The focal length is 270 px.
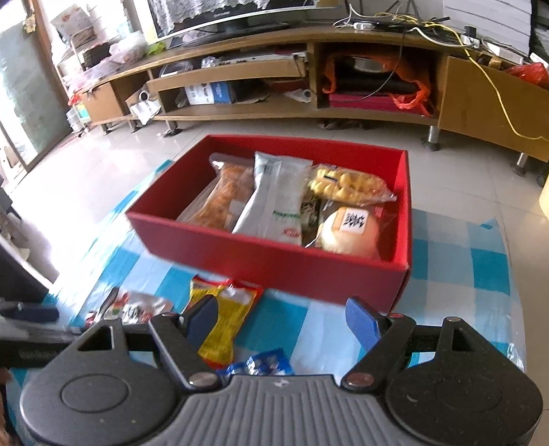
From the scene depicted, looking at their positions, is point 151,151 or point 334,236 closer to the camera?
point 334,236

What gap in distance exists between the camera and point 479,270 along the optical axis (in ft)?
0.734

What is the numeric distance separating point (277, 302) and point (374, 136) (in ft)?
2.710

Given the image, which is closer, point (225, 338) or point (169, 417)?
point (169, 417)

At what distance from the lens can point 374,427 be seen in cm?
3.8

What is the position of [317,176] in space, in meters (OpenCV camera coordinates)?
(0.047, -0.050, 0.286)

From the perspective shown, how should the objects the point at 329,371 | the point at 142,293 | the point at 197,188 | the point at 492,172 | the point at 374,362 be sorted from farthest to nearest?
the point at 492,172
the point at 197,188
the point at 142,293
the point at 329,371
the point at 374,362

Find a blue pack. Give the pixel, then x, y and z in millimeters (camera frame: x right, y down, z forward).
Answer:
(260, 364), at (-12, 114, 196)

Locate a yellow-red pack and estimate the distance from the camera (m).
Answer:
(225,319), 0.218 m

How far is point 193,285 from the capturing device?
0.255m

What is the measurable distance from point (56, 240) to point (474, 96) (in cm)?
155.6

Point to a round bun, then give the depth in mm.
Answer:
(350, 229), 237 mm

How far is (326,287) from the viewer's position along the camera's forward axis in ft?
0.716

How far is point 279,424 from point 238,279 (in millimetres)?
227

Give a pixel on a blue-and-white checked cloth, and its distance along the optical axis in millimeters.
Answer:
(458, 269), 232 millimeters

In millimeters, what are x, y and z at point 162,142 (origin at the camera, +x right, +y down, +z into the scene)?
(-527, -386, 1149)

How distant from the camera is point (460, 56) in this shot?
0.501m

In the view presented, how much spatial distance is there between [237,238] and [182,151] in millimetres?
949

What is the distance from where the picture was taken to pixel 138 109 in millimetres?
1107

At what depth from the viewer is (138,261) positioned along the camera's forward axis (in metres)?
0.305

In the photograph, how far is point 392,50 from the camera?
0.638 m

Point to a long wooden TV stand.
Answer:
[314, 111]

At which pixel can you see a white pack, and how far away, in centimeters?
(142, 306), 24.5 centimeters
